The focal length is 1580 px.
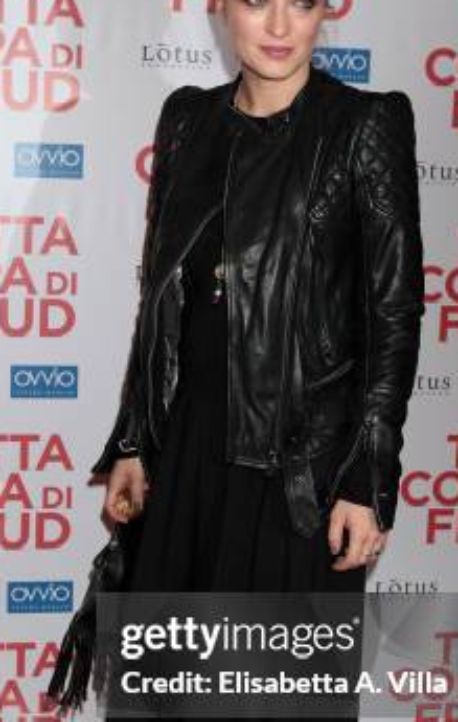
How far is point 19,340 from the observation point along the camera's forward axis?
3.00 metres

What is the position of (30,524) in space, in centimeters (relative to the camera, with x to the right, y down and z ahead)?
(-38, 32, 305)

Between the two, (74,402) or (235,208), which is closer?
(235,208)

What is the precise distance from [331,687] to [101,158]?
1158 millimetres

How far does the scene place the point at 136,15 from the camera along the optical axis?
9.76ft

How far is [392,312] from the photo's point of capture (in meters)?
2.24

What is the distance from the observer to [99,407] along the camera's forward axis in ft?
10.0

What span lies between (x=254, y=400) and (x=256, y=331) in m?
0.10

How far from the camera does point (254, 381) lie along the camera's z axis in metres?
2.25

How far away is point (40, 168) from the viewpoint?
2.98 metres

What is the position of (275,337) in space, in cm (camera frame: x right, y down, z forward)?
(7, -3, 225)

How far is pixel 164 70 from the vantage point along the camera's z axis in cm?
300

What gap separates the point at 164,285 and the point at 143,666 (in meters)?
0.65

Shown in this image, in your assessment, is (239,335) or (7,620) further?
(7,620)

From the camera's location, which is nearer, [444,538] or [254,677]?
[254,677]

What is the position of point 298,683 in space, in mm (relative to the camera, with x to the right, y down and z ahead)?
(103, 481, 2345)

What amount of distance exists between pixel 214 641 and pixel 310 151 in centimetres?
76

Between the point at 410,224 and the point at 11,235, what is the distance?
989mm

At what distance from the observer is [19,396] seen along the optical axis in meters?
3.01

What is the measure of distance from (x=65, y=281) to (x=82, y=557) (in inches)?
21.3

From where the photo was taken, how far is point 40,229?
299 cm
